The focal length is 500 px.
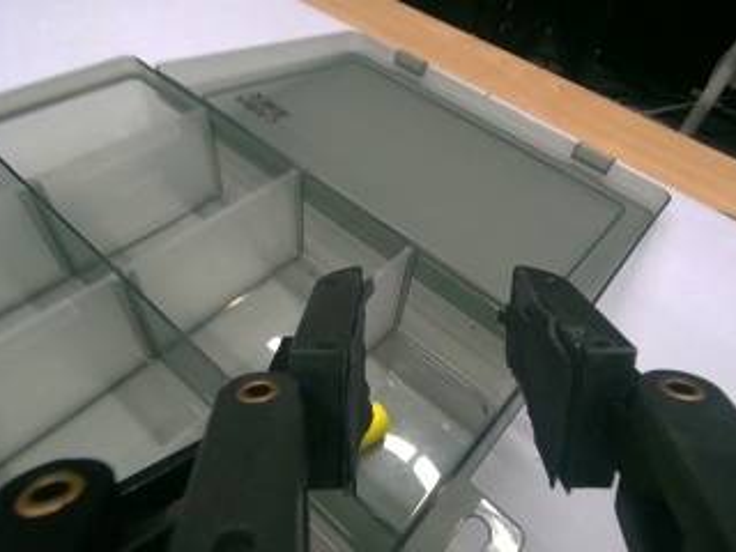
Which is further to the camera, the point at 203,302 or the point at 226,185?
the point at 226,185

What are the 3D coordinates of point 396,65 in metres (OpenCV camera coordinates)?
(0.017, -0.122, 0.290)

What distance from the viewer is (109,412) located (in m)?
0.152

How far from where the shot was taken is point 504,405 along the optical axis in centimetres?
10.7

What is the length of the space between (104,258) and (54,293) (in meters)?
0.057

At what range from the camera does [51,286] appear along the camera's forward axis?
0.584 ft

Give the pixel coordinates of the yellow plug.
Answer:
(376, 422)

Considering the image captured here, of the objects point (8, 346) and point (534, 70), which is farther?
point (534, 70)

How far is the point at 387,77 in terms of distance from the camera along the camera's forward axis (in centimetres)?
28.3

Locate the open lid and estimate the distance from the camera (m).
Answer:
[431, 166], 0.234 m

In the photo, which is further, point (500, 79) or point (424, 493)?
point (500, 79)

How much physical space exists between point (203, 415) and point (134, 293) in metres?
0.044

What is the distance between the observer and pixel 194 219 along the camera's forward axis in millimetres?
207

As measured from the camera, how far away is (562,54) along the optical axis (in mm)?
1683

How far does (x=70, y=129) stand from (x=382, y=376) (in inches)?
5.98

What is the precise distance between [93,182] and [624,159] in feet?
0.919

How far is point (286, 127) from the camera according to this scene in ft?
0.761

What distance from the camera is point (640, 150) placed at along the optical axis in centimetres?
30.3

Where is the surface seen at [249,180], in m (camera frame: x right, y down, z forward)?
(-0.045, -0.037, 0.194)
